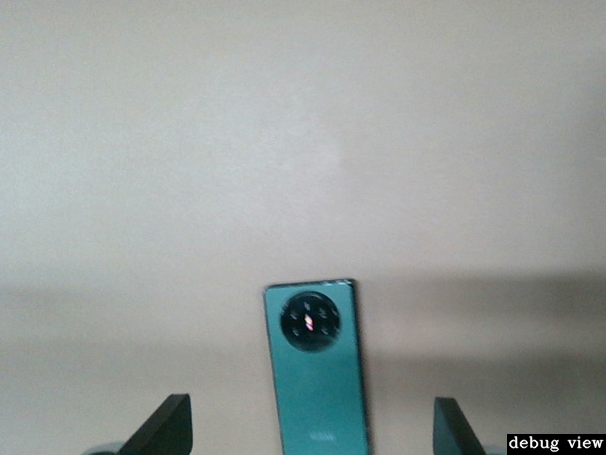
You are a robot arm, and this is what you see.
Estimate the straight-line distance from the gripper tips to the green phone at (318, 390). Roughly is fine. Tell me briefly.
approx 16 cm

